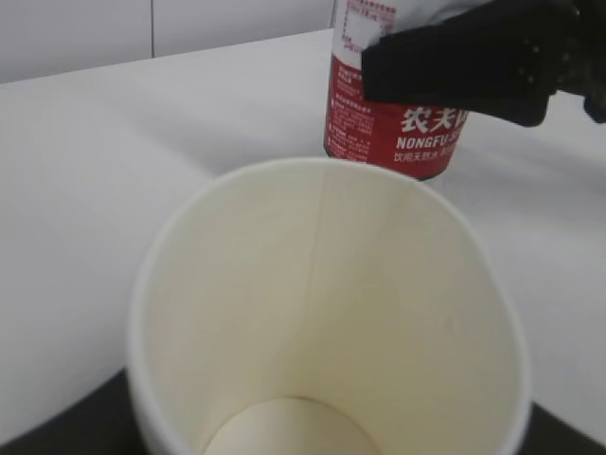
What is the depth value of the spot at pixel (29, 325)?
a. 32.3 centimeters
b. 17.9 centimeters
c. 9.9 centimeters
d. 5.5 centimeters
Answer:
b. 17.9 centimeters
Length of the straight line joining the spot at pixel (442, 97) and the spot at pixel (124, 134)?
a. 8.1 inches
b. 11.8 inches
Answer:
a. 8.1 inches
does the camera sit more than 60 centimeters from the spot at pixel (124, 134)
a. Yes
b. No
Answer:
b. No
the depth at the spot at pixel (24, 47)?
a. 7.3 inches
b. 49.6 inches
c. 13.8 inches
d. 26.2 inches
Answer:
c. 13.8 inches
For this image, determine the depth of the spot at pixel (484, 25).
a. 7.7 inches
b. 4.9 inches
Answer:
a. 7.7 inches
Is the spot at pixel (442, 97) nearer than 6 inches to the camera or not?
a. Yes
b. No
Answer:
b. No
